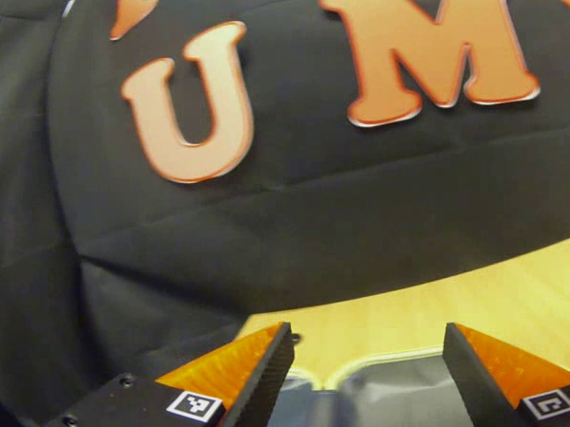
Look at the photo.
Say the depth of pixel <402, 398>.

12.2 inches

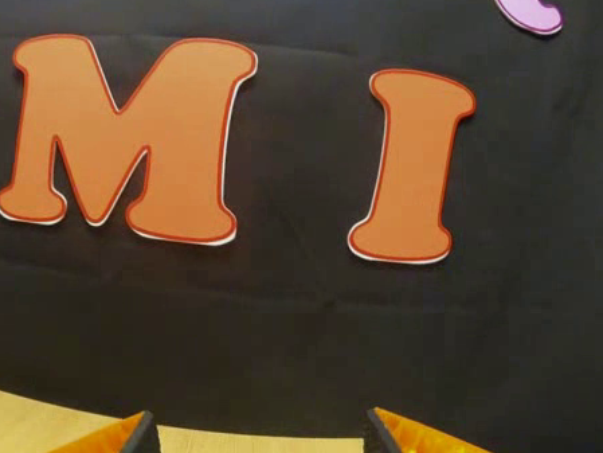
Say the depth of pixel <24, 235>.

20.2 inches

